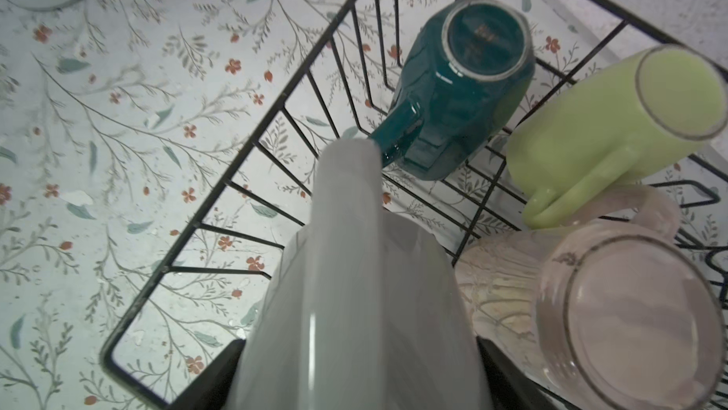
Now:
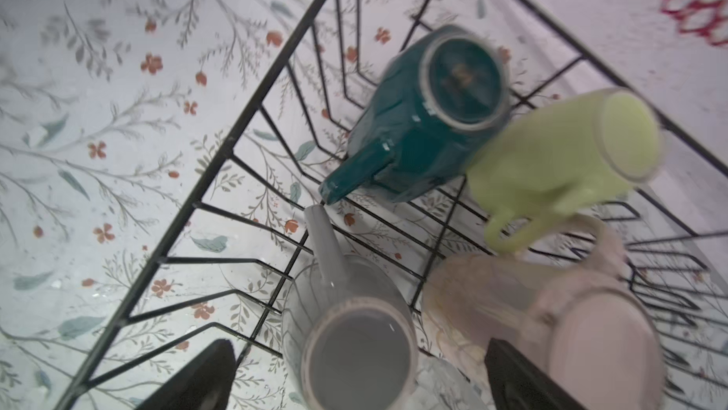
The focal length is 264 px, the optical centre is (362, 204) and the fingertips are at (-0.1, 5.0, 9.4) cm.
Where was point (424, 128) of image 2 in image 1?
[446, 82]
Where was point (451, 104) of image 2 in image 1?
[472, 60]
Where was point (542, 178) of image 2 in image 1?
[580, 145]
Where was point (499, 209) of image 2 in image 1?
[538, 188]
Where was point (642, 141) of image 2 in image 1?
[700, 98]
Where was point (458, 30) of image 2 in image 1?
out of view
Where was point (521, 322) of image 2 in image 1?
[541, 268]
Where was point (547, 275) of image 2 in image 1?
[577, 227]
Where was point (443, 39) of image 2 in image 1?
[464, 4]
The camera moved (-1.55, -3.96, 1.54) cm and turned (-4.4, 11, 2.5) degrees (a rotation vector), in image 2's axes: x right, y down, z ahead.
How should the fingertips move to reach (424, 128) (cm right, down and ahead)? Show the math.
In image 1: (446, 82)
Lens distortion: small
With the camera's turn undone = (446, 82) rotated by (4.4, -11, -2.5) degrees = (389, 59)
Shift in y = 59 - 128 = -69 px
Pixels from centre = 59 - 204 = -145 px
Depth = (focal length * move down - pixels from centre * move ahead) / shift = (264 * (-3.96) - (-145) * 1.54) / (-69) = (-1045.44 - (-223.3)) / (-69) = -822.14 / (-69) = 11.9 cm
Right of the camera ≈ 2.9 cm
Down from the camera ≈ -3.3 cm
Offset = (right, down, depth) - fingertips = (2.9, -3.3, 11.9) - (-0.1, 5.0, 9.4) = (3.0, -8.3, 2.5) cm
Between the fingers? no
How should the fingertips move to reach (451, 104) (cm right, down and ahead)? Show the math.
In image 1: (472, 60)
Lens distortion: small
With the camera's turn undone = (472, 60) rotated by (4.4, -11, -2.5) degrees = (413, 38)
Shift in y = 38 - 104 = -66 px
Pixels from centre = 38 - 204 = -166 px
Depth = (focal length * move down - pixels from centre * move ahead) / shift = (264 * (-3.96) - (-166) * 1.54) / (-66) = (-1045.44 - (-255.64)) / (-66) = -789.8 / (-66) = 12.0 cm
Right of the camera ≈ 4.1 cm
Down from the camera ≈ -4.3 cm
Offset = (right, down, depth) - fingertips = (4.1, -4.3, 12.0) - (-0.1, 5.0, 9.4) = (4.2, -9.3, 2.6) cm
Between the fingers? no
